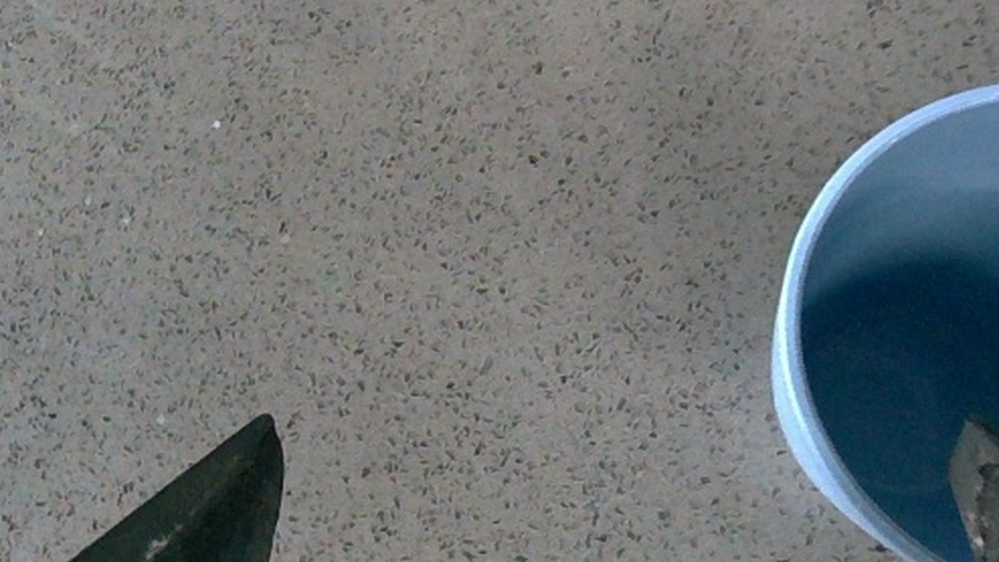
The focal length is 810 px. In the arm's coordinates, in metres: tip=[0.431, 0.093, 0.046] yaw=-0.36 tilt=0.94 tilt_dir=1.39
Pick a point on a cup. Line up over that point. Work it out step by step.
Cup: at (979, 195)
Spot straight below the gripper: (661, 534)
Error right in the picture ≈ 0.066 m
Error up in the picture ≈ 0.053 m
Picture right, in the arm's axes = (cos(yaw), sin(yaw)) = (cos(-0.36), sin(-0.36)) = (0.936, -0.352)
Picture up, in the arm's axes = (-sin(yaw), cos(yaw)) = (0.352, 0.936)
Move = error right × picture right + error up × picture up = 0.066 × (0.936, -0.352) + 0.053 × (0.352, 0.936) = (0.080, 0.026) m
New position = tip + move = (0.431, 0.093) + (0.080, 0.026) = (0.511, 0.119) m
Distance to move = √(0.080² + 0.026²) = 0.084 m
Lined up to begin with (within 0.02 m)? 0.084 ≥ 0.02, so no
